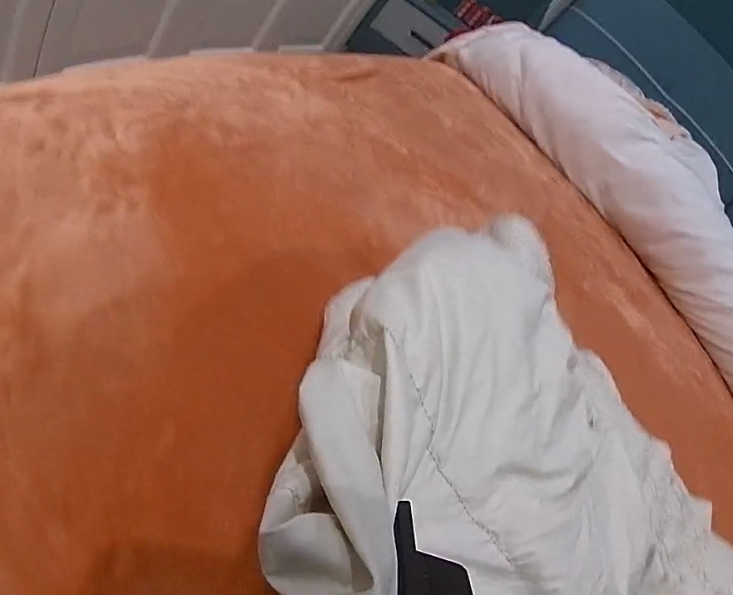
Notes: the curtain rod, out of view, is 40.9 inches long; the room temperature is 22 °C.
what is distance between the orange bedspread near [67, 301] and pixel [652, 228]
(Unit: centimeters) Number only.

100

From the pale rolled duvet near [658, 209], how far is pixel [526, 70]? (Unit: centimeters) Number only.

39

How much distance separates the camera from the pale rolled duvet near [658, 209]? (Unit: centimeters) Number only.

90

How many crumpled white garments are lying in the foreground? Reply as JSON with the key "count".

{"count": 1}

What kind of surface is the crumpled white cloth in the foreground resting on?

A bed with an orange cover

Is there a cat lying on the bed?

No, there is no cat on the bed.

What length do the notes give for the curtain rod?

The notes give the curtain rod's length as 40.9 inches.

